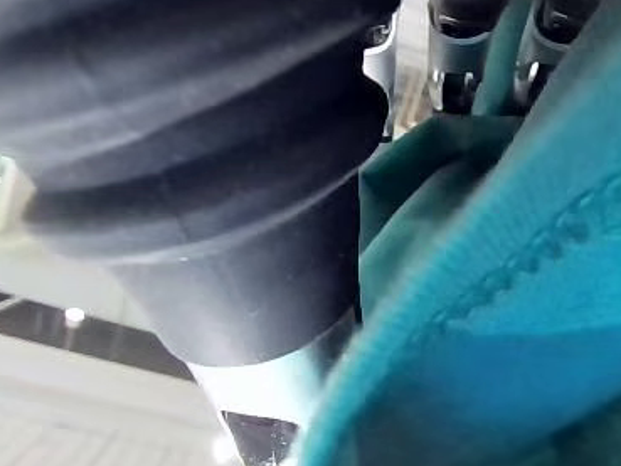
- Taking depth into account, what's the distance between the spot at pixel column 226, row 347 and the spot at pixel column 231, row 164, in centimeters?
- 2.7 cm.
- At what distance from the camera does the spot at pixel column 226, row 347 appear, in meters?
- 0.068 m.
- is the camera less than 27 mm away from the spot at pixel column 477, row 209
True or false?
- False.
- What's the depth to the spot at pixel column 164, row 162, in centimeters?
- 5.4 cm.
